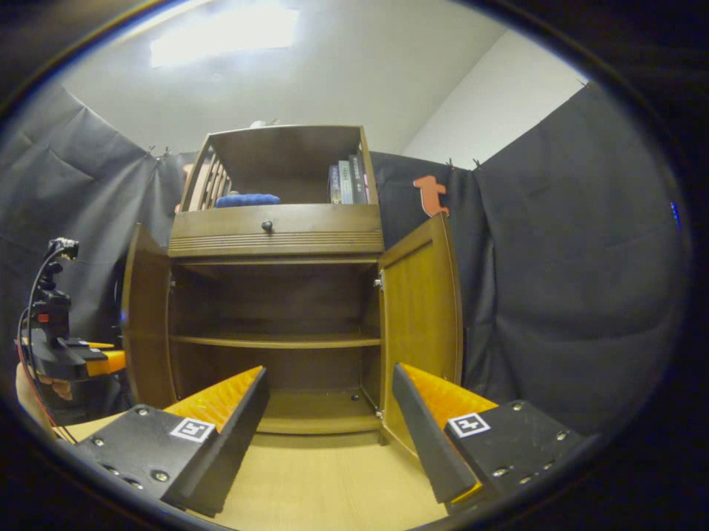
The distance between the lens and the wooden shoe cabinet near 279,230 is 53.9 centimetres.
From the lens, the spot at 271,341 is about 51.2 centimetres away.
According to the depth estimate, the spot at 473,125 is 137.2 centimetres from the camera.
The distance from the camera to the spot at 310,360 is 79.4 centimetres.
